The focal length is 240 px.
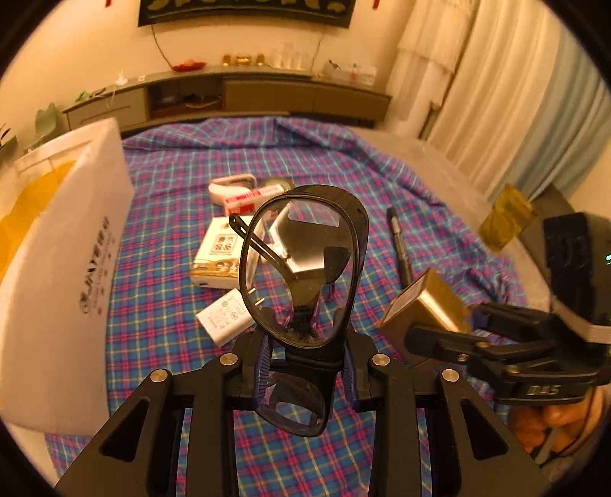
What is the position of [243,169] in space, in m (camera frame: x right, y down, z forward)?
(-0.089, -0.125, 0.332)

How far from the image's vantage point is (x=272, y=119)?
0.367 metres

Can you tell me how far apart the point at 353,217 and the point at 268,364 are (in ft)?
0.223

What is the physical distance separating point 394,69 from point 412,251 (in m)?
1.792

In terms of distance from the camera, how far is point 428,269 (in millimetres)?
149

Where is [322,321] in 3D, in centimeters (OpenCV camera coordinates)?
(0.8, 2.6, 8.7)

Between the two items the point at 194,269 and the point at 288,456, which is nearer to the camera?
the point at 288,456

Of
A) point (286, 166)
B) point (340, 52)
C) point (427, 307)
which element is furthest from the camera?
point (340, 52)

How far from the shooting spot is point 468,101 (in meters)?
1.141

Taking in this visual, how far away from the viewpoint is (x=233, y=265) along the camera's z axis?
0.641ft

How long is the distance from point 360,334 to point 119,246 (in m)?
0.264

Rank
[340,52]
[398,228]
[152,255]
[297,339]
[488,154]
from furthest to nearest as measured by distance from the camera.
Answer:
[340,52] > [488,154] > [398,228] > [152,255] > [297,339]

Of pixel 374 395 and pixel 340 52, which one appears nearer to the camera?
pixel 374 395

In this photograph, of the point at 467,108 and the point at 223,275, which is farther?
the point at 467,108

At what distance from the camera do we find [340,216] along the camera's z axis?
8.7 cm

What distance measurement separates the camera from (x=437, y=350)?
111mm

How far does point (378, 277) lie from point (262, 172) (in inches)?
8.80

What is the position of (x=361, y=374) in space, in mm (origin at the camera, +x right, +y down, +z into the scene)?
(20, 42, 73)

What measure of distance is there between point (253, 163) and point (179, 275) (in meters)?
0.218

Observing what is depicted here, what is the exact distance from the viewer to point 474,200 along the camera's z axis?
441 mm

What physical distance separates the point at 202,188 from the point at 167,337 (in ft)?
0.658

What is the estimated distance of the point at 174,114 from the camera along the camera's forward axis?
3.613 ft

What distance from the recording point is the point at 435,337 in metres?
0.114
